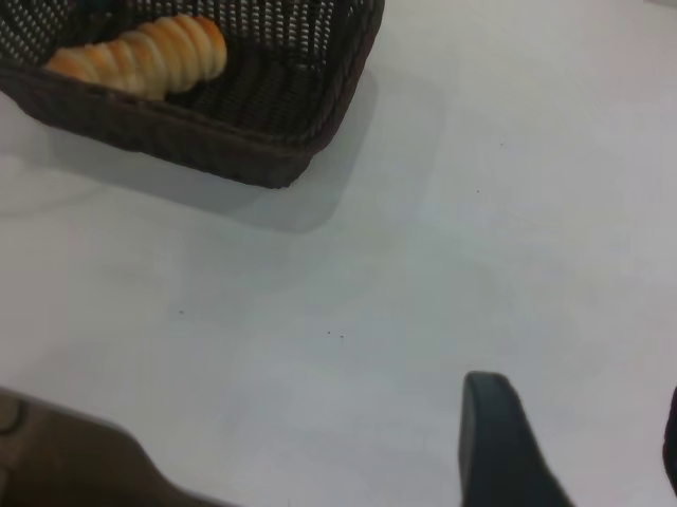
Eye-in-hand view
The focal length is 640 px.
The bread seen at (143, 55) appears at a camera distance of 495 mm.
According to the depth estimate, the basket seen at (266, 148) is 429 mm from the camera.
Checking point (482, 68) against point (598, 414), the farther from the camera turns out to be point (482, 68).
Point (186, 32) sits 517 mm from the camera.
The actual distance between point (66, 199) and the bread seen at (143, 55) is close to 126 mm.
